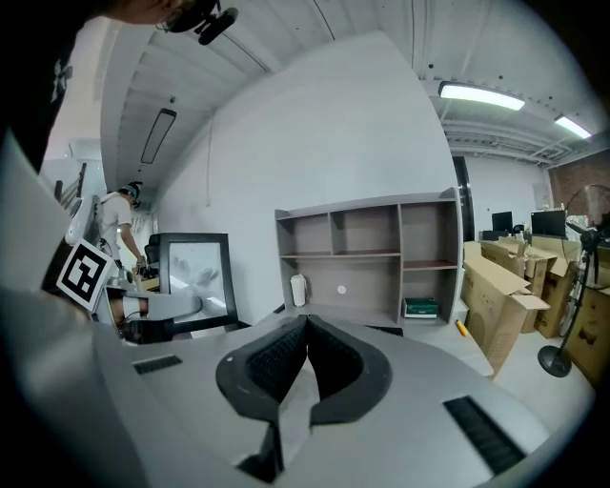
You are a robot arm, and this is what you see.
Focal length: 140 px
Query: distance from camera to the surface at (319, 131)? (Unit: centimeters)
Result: It's 75.3 centimeters away.
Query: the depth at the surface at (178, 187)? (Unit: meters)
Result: 1.764 meters, roughly.
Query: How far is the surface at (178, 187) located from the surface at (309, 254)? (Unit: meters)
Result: I'd say 2.494 meters.
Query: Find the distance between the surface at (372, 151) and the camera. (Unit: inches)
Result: 25.4 inches from the camera.
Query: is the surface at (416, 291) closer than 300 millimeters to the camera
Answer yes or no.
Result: No
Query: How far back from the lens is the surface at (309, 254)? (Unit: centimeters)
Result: Its depth is about 75.9 centimeters.
